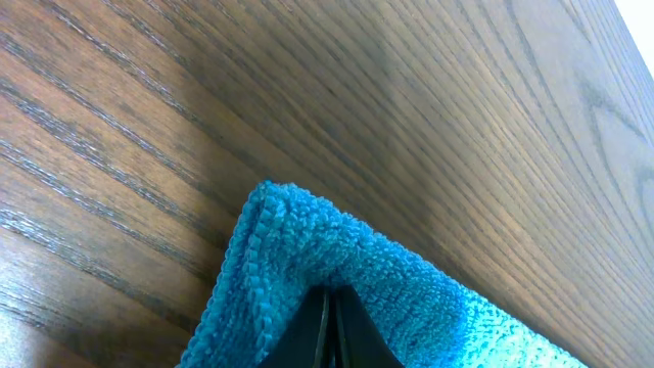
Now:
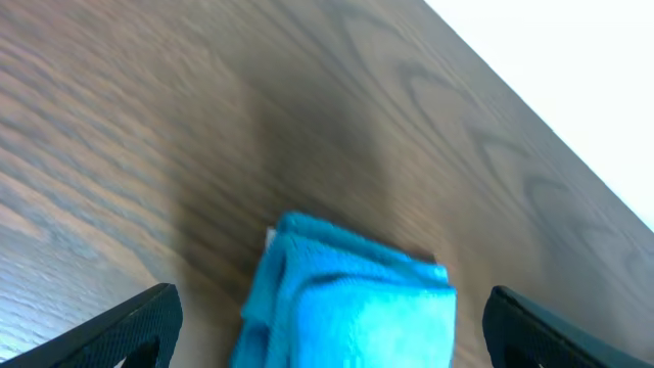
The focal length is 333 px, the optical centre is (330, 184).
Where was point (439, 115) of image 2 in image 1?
[545, 48]
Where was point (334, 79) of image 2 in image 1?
out of view
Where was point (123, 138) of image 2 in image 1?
out of view
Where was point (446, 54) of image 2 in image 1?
out of view
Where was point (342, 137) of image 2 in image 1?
[389, 45]
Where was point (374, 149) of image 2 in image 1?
[444, 84]
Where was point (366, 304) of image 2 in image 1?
out of view
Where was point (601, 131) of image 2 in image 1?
out of view
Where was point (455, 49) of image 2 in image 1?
out of view
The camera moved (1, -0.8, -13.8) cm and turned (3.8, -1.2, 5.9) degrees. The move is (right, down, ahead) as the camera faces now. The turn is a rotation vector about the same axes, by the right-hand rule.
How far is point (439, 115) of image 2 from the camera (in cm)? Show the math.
Same point in image 1: (545, 48)
Lens distortion: small
With the camera's turn undone = (545, 48) rotated by (-3.8, 1.2, -5.9) degrees = (535, 50)
Shift in x = 535 − 439 = 96 px
Pixels from centre = 535 − 330 = 205 px
Depth = (focal length × move right − pixels from centre × move ahead) ÷ shift = (333 × 1 − 205 × (-13.8)) ÷ 96 = (333 − (-2829)) ÷ 96 = 3162 ÷ 96 = 32.9 cm
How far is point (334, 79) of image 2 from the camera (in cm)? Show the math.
Same point in image 1: out of view, so can't triangulate
Depth by eye ≈ 27.0 cm
